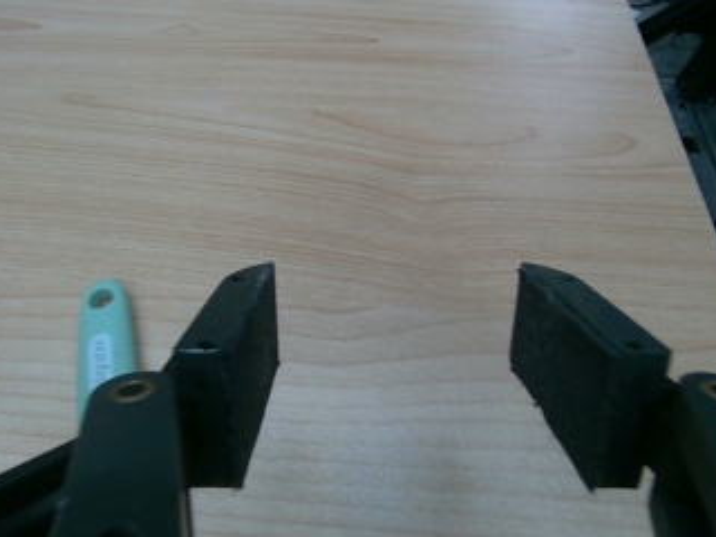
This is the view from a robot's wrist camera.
Question: Depth of the point at (200, 506) from the viewer? Answer in cm. A rough figure will do. Spell it out.
Answer: thirteen centimetres

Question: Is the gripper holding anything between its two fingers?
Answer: No, it's empty.

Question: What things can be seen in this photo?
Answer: A light wood-grain tabletop, two black gripper fingers, a mint-green handle with a hole and a pale label, and some dark items beyond the table's edge.

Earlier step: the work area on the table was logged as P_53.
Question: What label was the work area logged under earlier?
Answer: P_53

Question: distance from camera to the spatula handle at (101, 336)? Answer in cm. A rough figure will do. Spell it out.
Answer: fifteen centimetres

Question: Determine whether the point at (354, 126) or the point at (287, 370) is closer to the camera.
Answer: the point at (287, 370)

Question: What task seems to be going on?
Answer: Possibly picking up the utensil, but it's unclear.

